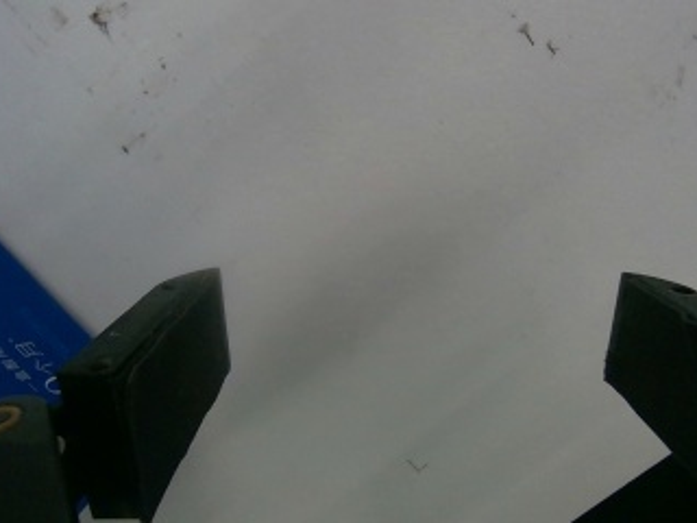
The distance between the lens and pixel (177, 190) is 17.1 cm.
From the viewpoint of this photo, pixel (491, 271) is 17.2 cm away.
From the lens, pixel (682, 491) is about 18.4 cm away.
